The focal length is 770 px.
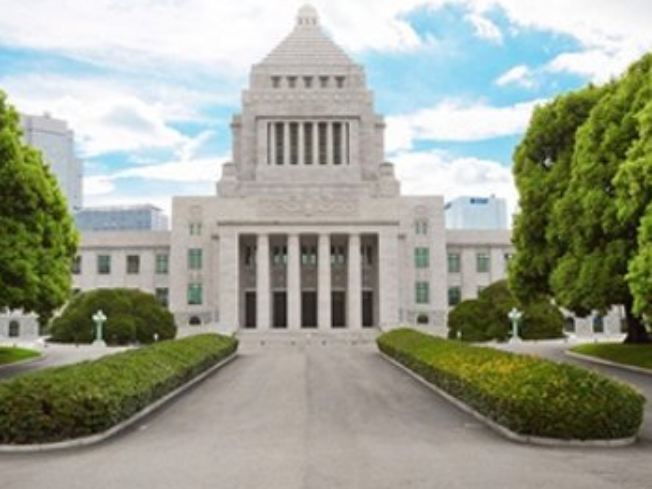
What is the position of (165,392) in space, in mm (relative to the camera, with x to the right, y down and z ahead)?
(-4846, 4495, 23273)

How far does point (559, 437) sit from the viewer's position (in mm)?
15426

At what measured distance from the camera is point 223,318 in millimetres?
73487

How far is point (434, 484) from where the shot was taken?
11864mm

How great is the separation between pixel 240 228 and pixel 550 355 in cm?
3955

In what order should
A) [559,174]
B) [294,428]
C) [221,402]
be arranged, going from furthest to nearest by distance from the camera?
[559,174] > [221,402] > [294,428]

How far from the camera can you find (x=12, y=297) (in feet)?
117

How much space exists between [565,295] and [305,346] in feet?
83.2

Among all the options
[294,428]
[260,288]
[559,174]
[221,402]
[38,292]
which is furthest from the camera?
[260,288]

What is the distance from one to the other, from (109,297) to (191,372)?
124ft

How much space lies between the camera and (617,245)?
36500mm

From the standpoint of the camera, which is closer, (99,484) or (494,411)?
(99,484)

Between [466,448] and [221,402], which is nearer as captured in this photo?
[466,448]

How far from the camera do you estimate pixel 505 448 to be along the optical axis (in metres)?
14.9

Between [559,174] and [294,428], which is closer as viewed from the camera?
[294,428]

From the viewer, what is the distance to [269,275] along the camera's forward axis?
7791 cm

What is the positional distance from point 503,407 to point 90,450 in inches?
341

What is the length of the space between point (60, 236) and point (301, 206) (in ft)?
119

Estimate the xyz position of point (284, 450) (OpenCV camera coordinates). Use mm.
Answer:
(-800, 4037, 14987)

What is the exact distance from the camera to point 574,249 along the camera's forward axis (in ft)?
132

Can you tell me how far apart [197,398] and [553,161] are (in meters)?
32.3

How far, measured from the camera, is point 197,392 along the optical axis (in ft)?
85.4

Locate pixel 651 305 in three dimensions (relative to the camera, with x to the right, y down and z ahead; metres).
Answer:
(11.61, 2.18, 27.36)
